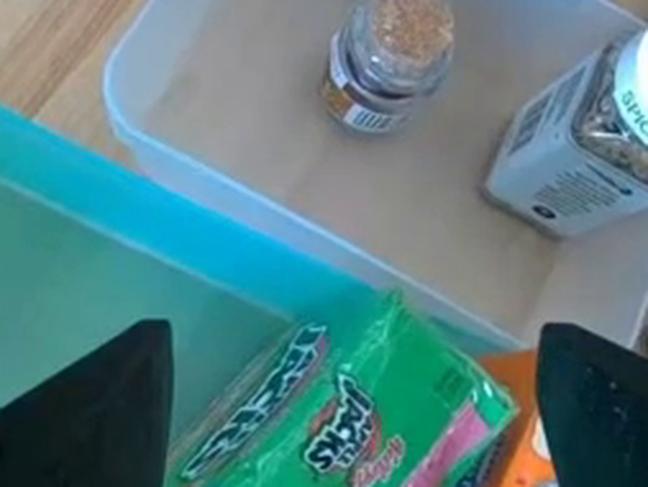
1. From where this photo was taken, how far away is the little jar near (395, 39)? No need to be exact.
276 millimetres.
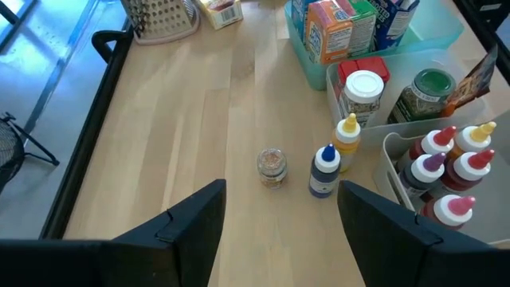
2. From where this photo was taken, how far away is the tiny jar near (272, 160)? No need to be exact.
339 millimetres.
